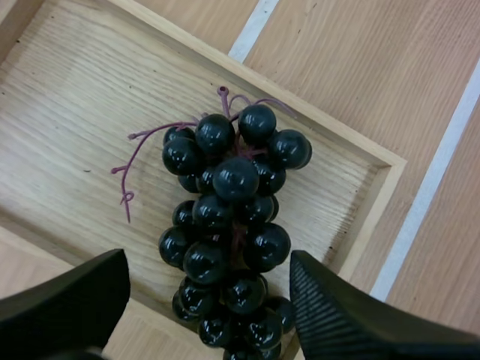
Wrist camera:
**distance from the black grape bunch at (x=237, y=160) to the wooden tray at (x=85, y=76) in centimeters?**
12.4 centimeters.

